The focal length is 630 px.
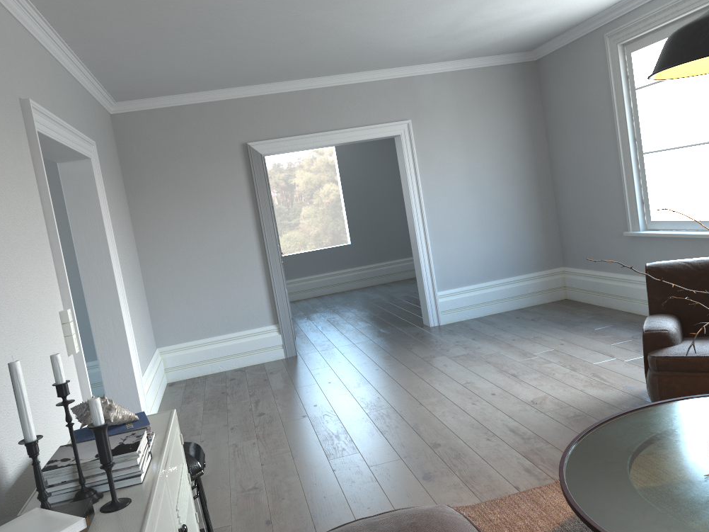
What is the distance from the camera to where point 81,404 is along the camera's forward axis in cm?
203

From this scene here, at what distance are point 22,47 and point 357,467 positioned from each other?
112 inches

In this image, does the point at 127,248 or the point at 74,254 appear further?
the point at 74,254

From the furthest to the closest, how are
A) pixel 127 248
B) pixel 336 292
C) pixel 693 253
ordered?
pixel 336 292 > pixel 127 248 > pixel 693 253

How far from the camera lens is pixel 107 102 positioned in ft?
18.6

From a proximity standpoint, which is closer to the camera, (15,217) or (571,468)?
(571,468)

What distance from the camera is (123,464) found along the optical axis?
181 centimetres

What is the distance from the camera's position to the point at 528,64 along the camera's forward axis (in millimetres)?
6816

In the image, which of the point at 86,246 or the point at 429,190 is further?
the point at 429,190

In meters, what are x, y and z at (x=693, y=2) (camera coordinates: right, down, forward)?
(2.48, -1.93, 4.57)

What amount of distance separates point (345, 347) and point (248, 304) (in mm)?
1089

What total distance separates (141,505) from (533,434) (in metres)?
2.47

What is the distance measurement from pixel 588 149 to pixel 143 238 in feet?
14.6

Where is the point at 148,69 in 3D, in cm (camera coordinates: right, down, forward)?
(-161, -154, 491)

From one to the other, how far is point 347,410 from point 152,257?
9.07 ft

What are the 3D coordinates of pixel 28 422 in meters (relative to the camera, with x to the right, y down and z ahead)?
(-0.85, 0.41, 1.64)

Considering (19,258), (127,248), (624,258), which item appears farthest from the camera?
(624,258)

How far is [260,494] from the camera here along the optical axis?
3.37 metres

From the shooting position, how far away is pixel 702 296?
11.8ft

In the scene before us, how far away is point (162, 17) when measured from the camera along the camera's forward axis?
149 inches

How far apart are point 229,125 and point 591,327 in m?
3.92

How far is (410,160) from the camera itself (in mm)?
6584

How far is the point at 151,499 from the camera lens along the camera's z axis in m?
1.69
